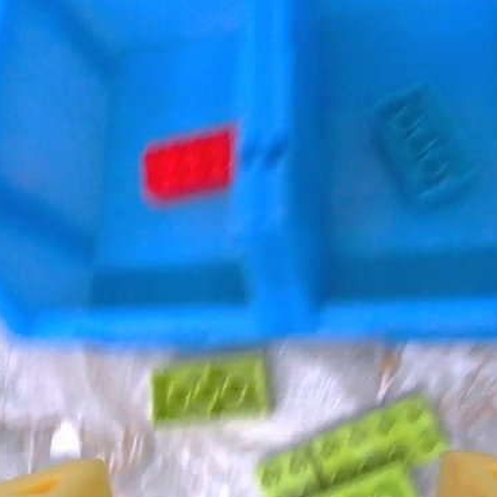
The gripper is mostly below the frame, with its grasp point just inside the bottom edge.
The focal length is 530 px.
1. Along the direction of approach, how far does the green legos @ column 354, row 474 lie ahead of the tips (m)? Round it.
~0.13 metres.
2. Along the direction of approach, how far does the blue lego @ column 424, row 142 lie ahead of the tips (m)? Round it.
~0.23 metres.
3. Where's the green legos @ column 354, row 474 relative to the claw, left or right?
Right.
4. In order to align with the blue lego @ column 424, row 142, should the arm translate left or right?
Right.
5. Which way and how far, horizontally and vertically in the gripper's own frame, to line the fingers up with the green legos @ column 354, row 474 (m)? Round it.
0.04 metres right, 0.13 metres down.
